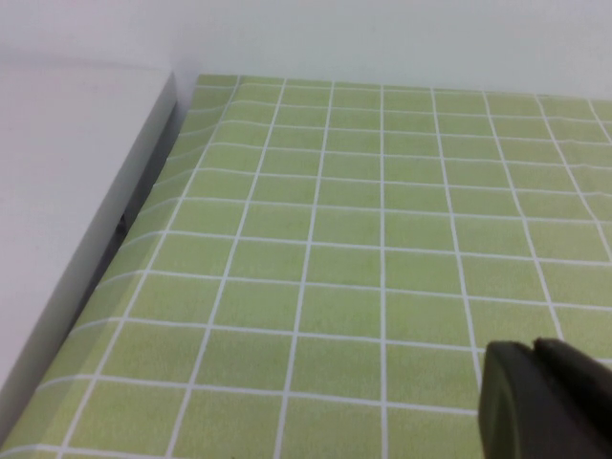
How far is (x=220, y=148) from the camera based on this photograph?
0.486m

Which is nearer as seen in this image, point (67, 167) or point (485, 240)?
point (485, 240)

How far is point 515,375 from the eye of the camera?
3.79 inches

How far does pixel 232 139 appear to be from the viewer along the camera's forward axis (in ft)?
1.638

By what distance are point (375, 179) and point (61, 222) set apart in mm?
231

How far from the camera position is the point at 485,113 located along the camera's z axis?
0.543m

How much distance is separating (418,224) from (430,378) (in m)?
0.135

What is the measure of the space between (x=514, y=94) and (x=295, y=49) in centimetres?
22.0

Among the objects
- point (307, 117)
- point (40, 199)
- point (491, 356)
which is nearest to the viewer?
point (491, 356)

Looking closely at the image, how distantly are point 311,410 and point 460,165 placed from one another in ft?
0.864

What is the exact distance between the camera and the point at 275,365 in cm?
30.5

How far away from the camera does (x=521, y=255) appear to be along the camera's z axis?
0.382m

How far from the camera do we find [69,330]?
1.205ft

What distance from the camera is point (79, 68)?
0.610m

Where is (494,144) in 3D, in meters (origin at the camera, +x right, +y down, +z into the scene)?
(0.159, -0.077, 0.498)

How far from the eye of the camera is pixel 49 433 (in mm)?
273

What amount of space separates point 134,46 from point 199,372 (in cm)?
41.3

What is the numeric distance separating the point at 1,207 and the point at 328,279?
243 mm

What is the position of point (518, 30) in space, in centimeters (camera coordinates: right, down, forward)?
(19.4, -18.9, 54.0)

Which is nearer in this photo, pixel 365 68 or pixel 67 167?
pixel 67 167

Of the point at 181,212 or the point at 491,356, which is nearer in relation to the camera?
the point at 491,356

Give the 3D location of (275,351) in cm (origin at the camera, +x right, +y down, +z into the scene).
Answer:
(-1.7, 6.3, 31.4)

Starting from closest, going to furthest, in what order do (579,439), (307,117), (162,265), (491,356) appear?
(579,439), (491,356), (162,265), (307,117)
